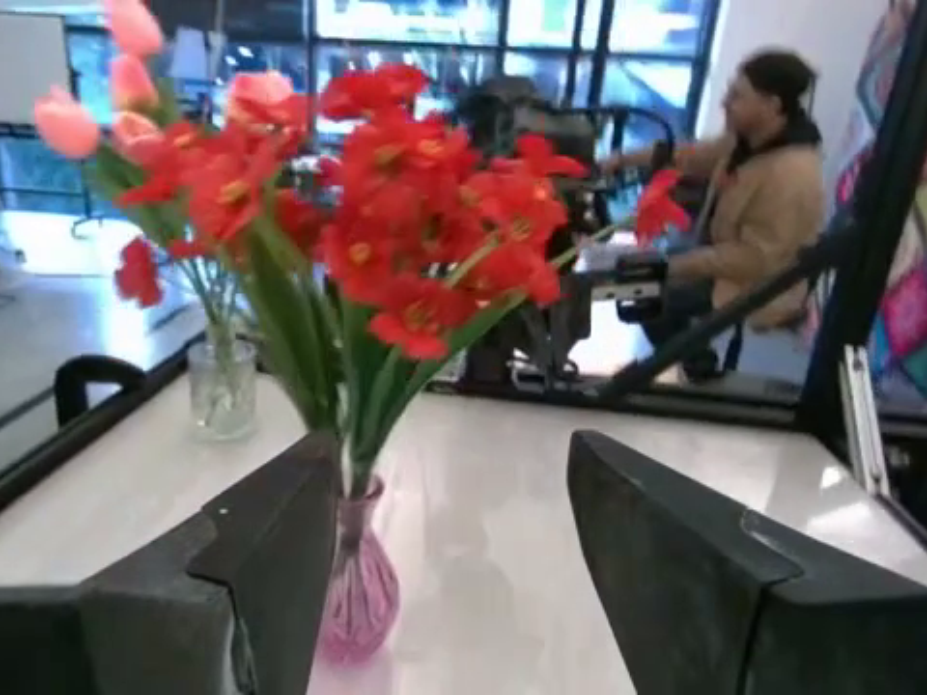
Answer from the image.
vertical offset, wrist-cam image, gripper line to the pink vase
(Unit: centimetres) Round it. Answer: Down 19 cm.
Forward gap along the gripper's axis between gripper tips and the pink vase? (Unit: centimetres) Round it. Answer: Around 18 cm.
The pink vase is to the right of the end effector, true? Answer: Nope.
